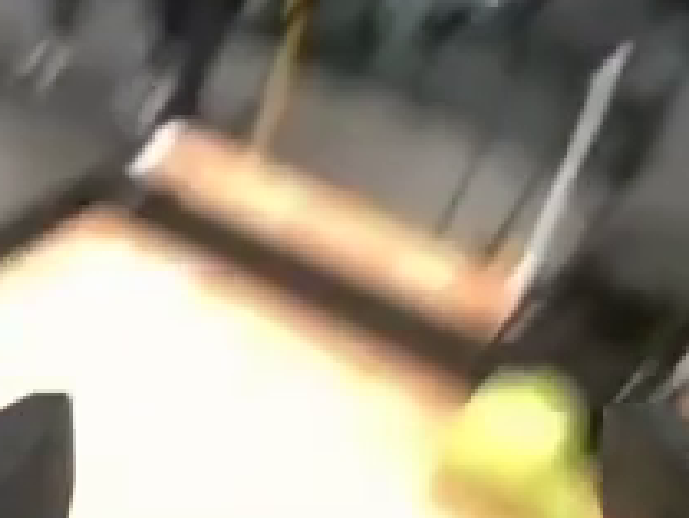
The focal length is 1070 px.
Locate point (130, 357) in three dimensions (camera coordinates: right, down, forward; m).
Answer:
(-0.133, 0.061, 0.651)

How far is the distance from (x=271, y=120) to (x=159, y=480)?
2.209m

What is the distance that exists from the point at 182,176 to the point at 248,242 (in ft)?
0.342

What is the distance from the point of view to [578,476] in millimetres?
604

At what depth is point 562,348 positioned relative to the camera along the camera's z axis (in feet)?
2.313

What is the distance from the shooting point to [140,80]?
2761 mm

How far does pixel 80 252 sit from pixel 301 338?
167 millimetres

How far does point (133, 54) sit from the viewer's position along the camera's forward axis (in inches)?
113.11

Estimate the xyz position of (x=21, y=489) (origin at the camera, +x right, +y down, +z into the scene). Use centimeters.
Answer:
(-2.7, 1.9, 8.7)

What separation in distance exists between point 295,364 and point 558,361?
0.560 ft

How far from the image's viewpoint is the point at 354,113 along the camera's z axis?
9.427 ft

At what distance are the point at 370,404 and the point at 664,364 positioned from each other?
19.0cm

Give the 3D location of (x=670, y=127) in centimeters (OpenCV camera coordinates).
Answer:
(20.3, -8.3, 69.2)

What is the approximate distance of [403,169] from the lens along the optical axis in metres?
2.640

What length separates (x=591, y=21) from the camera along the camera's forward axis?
461 millimetres

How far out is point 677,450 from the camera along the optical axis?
3.70 inches

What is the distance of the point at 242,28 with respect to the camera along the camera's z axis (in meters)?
2.680
